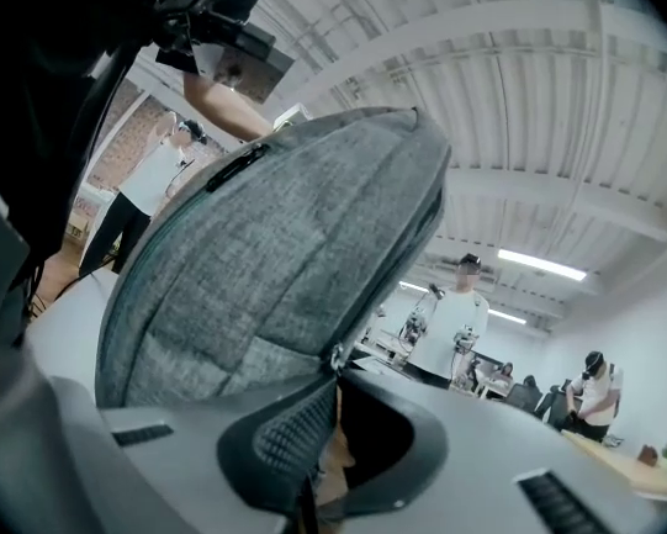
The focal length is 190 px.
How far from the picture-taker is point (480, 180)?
5.324 feet

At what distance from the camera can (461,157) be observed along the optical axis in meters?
1.68

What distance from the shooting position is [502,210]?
1947 mm

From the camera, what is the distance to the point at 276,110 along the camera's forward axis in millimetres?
1861

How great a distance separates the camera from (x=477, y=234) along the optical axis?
8.841ft

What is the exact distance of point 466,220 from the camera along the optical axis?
2.56m

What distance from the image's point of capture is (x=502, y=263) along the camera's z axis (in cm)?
255.2

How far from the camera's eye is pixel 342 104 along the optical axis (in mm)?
1771
